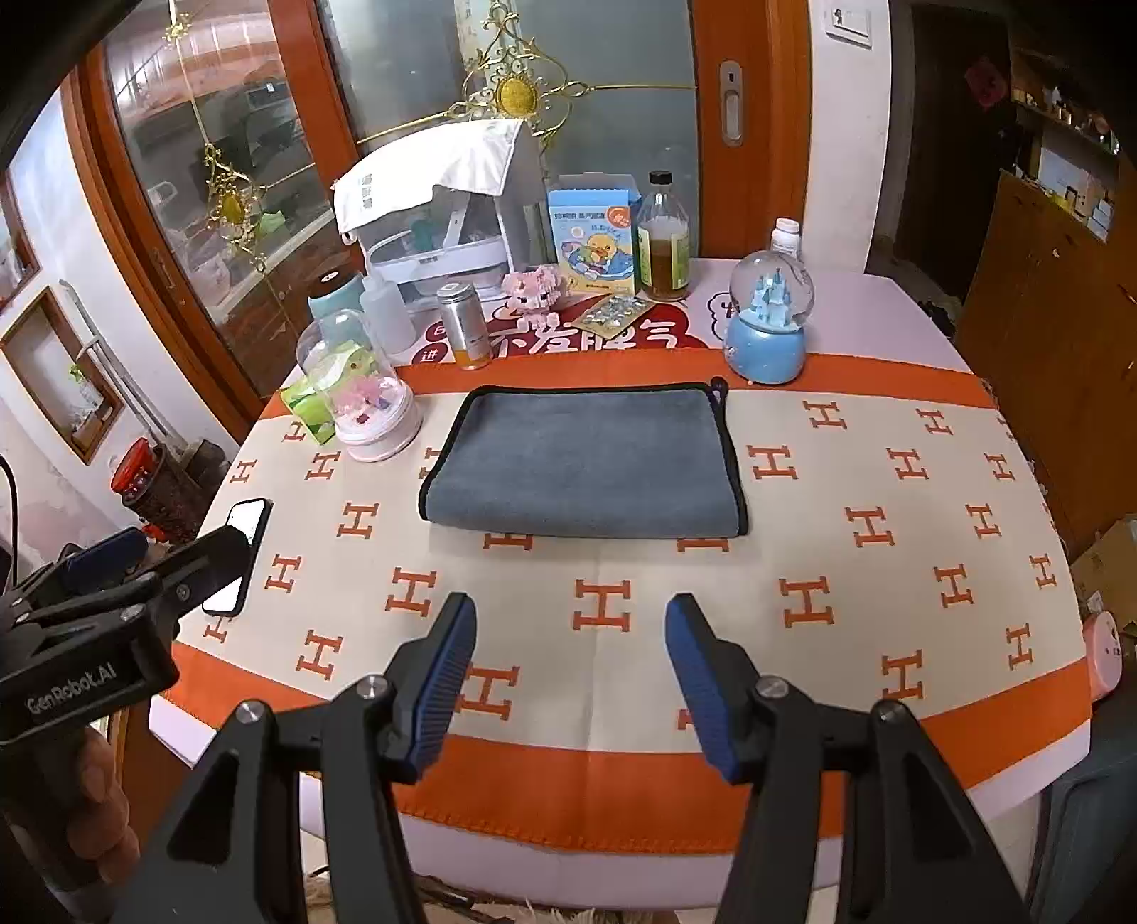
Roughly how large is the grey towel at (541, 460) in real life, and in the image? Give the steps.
Physical size ≈ 30.0 cm
Edge pixels: (436, 462), (737, 458)
Size in the image = √((737 - 436)² + (462 - 458)²) = 301 px
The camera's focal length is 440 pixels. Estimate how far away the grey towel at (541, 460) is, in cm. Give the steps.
Distance from the camera = focal length × physical size / size in the image = 440 × 30.0 / 301 = 43.9 cm
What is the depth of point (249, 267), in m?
0.767
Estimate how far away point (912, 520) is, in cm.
33.9
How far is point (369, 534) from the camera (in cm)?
41.7
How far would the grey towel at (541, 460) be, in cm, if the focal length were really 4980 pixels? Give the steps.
Distance from the camera = focal length × physical size / size in the image = 4980 × 30.0 / 301 = 496.3 cm
